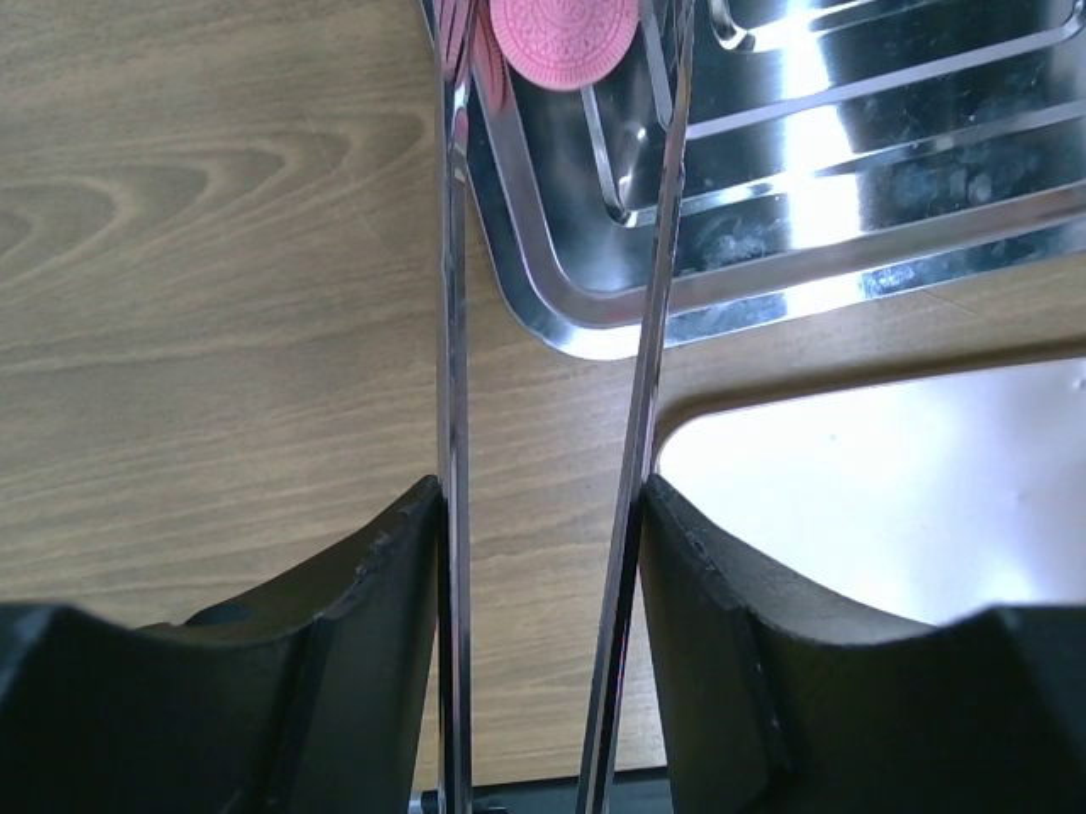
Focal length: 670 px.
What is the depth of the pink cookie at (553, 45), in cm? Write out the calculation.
Physical span ≈ 4.0 cm
Opposite edges: (499, 45), (630, 45)
Apparent span = 630 - 499 = 131 px
Distance = focal length × physical span / apparent span = 670 × 4.0 / 131 = 20.5 cm
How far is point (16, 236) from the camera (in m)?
0.235
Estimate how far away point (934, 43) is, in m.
0.205
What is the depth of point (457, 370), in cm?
24.8
